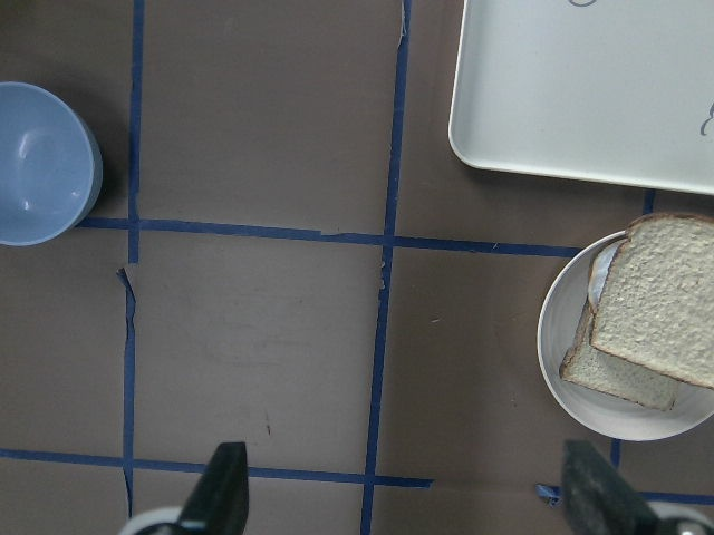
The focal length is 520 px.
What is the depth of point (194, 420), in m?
0.508
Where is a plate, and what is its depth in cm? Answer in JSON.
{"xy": [618, 418], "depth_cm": 49.1}
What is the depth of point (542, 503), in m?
0.516
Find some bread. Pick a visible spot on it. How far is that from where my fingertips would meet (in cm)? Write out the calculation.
Where the fingertips would meet: pixel (400, 454), depth ~ 16.0 cm
Bread: pixel (591, 368), depth ~ 48.4 cm
Ahead = object depth - fingertip depth = 48.4 - 16.0 = 32.4 cm
Right of the fingertips ~ 20.4 cm
Down from the fingertips ~ 3.5 cm
Straight-line distance = sqrt(ahead**2 + right**2 + down**2) = sqrt(32.4**2 + 20.4**2 + 3.5**2) = 38.4 cm
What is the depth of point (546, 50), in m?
0.467
